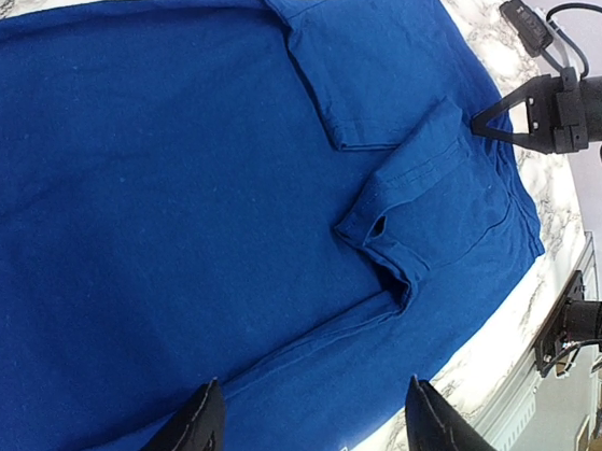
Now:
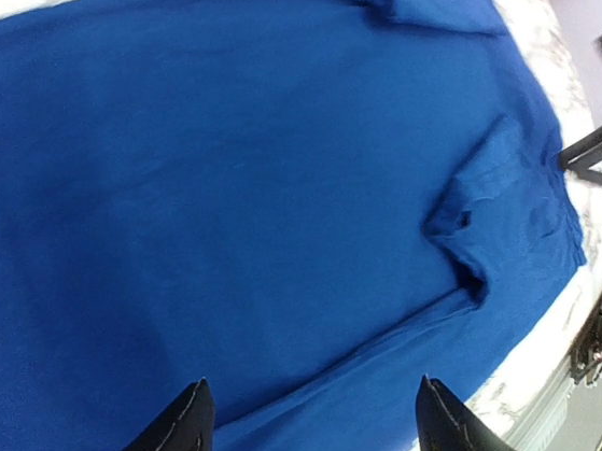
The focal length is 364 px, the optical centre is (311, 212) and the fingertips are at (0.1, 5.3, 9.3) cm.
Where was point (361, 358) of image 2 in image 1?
[260, 371]
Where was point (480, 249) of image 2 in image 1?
[404, 248]
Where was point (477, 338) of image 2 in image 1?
[408, 342]
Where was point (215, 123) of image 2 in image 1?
[97, 140]
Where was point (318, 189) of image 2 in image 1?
[207, 198]
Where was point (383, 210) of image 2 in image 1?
[284, 215]
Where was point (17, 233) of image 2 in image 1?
out of view
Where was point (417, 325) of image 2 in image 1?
[325, 334]
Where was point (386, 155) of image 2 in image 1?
[286, 157]
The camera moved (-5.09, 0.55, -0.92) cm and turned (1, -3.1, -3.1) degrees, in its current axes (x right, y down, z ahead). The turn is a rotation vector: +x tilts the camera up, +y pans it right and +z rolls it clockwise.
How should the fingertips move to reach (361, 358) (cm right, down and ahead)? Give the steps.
In image 1: (260, 371)
Lens distortion: significant, but it mostly cancels in the depth
Without the rotation = (260, 371) rotated by (-1, 3.1, 3.1) degrees = (271, 375)
Disparity in x = 271 - 361 = -90 px
Pixels from centre = 271 - 311 = -40 px
Depth = (focal length * move right - pixels from centre * move ahead) / disparity = (364 * (-5.09) - (-40) * (-0.92)) / (-90) = (-1852.76 - 36.8) / (-90) = -1889.56 / (-90) = 21.0 cm
Right of the camera ~ 3.1 cm
Down from the camera ~ 9.0 cm
Offset = (right, down, depth) - fingertips = (3.1, 9.0, 21.0) - (0.1, 5.3, 9.3) = (3.0, 3.7, 11.7) cm
Would closing now pinch that exact spot? no
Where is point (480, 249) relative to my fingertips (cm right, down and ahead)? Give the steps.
In image 1: (404, 248)
Lens distortion: too large to triangulate
Depth by eye ~ 26.0 cm
Right of the camera ~ 13.1 cm
Down from the camera ~ 2.8 cm
Offset = (right, down, depth) - fingertips = (13.1, 2.8, 26.0) - (0.1, 5.3, 9.3) = (13.0, -2.5, 16.7) cm
Would closing now pinch that exact spot? no
